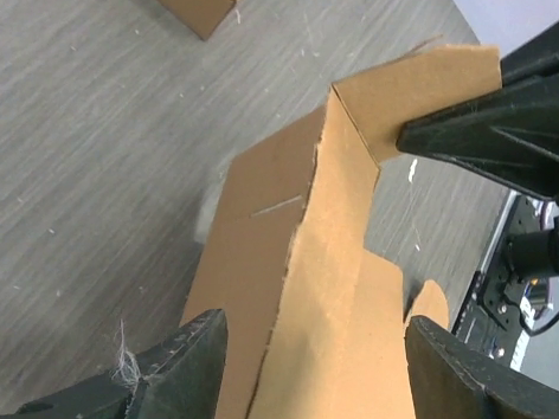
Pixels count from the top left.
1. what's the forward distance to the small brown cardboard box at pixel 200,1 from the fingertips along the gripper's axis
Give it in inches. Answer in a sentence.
The forward offset of the small brown cardboard box at pixel 200,1 from the gripper's fingertips along the gripper's axis is 12.1 in.
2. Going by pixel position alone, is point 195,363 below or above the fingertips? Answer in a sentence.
In the camera image, point 195,363 is below the fingertips.
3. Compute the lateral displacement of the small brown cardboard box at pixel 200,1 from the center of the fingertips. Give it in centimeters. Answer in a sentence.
The lateral shift required before the jaws line up with the small brown cardboard box at pixel 200,1 is 9.2 cm left.
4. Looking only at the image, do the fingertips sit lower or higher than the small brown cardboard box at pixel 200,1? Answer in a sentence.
The fingertips are lower in the image.
